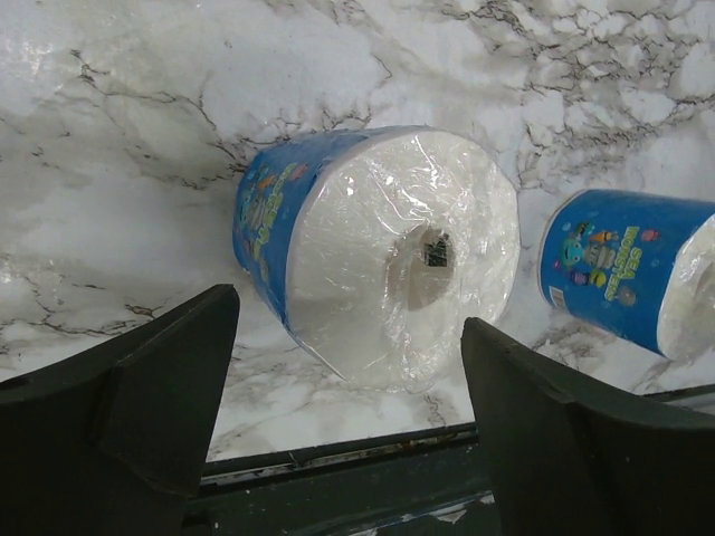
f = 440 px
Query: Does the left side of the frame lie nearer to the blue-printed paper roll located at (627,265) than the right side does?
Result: no
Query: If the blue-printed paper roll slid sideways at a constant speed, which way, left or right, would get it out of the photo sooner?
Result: right
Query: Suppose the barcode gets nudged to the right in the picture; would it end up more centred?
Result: no
